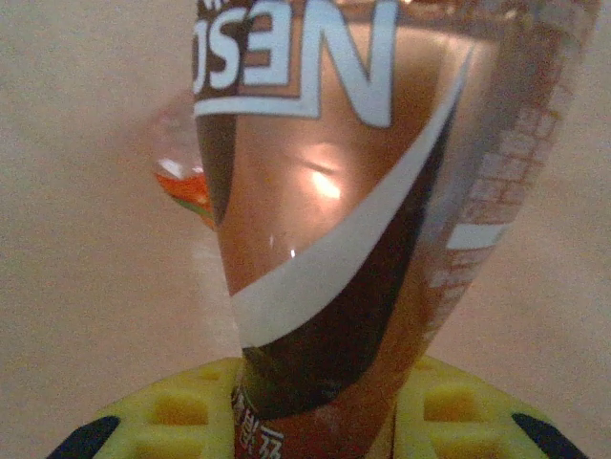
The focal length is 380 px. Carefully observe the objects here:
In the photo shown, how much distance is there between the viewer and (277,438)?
0.061 meters

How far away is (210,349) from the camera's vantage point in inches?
13.02

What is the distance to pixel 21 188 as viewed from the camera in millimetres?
163

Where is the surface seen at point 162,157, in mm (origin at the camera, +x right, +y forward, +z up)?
(-64, 165, 34)

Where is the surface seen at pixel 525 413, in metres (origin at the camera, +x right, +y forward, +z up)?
(0.037, 0.062, -0.030)

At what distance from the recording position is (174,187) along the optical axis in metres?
0.162

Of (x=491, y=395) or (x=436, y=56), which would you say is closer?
(x=436, y=56)

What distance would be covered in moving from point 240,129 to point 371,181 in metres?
0.020

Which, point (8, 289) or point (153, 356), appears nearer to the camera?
point (8, 289)

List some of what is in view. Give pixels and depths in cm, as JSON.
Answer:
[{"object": "brown-labelled plastic bottle", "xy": [326, 238], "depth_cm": 5.0}]

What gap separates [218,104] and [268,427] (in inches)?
2.06

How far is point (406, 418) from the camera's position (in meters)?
0.062

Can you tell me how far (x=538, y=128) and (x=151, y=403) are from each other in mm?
77

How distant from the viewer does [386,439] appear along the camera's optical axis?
2.36 inches

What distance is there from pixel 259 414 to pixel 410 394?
0.028 meters

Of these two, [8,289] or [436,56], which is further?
[8,289]

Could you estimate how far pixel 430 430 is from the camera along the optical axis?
58mm

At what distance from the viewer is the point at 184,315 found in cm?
29.2
